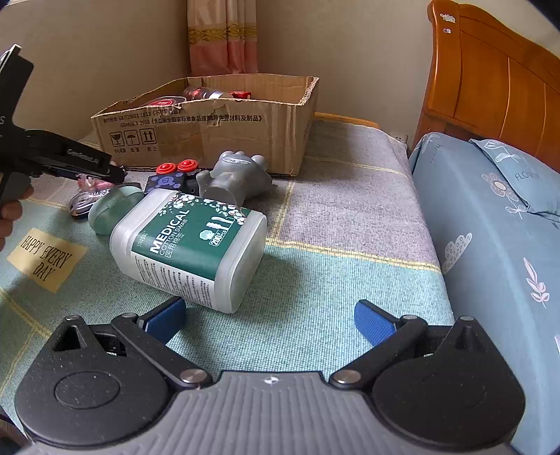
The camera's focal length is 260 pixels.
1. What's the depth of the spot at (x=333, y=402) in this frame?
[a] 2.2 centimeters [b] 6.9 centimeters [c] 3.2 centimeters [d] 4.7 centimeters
[d]
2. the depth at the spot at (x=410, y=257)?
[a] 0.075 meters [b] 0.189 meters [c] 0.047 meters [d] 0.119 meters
[b]
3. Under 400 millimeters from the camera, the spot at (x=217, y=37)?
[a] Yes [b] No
[b]
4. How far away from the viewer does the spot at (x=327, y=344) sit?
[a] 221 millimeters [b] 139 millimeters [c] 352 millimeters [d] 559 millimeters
[b]
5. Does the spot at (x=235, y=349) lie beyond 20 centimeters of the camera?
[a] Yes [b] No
[b]
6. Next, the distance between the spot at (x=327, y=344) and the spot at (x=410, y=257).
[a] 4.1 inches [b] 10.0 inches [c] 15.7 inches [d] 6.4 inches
[a]
